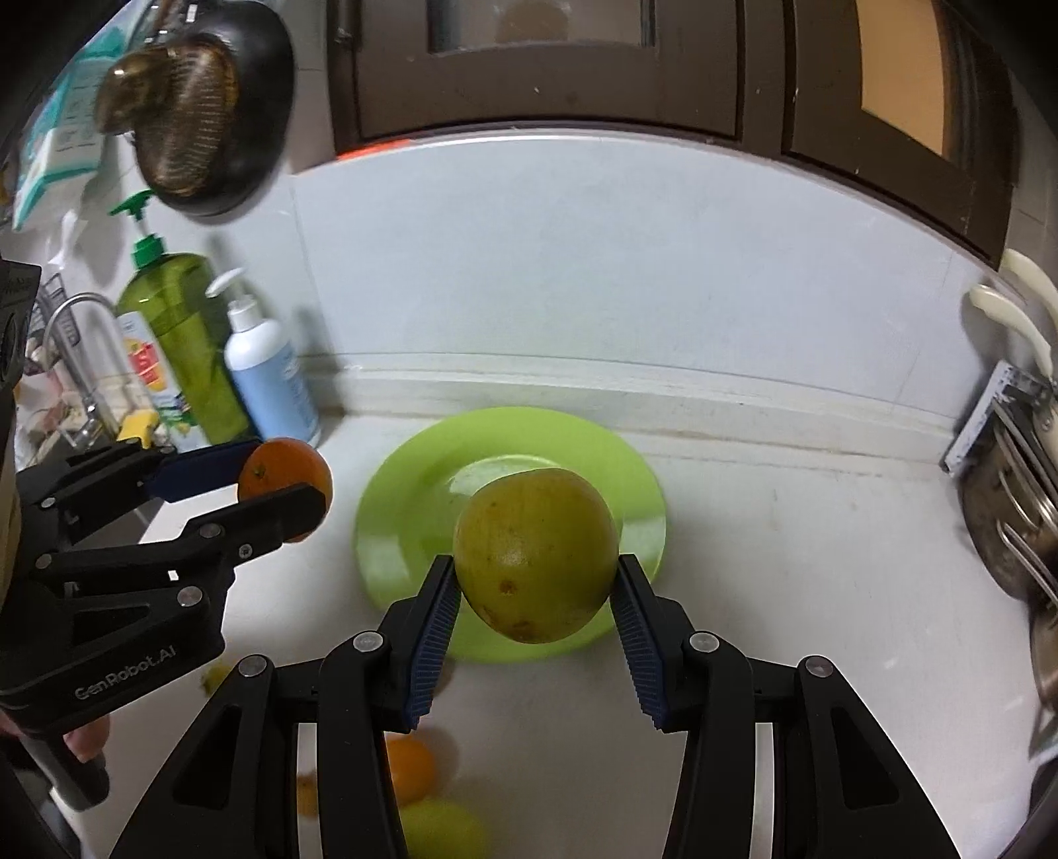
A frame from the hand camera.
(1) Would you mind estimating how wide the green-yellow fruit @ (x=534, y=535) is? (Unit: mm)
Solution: 39 millimetres
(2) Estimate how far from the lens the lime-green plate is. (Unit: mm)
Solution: 298 millimetres or so.
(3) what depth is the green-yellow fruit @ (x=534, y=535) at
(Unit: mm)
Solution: It's roughly 85 millimetres from the lens.
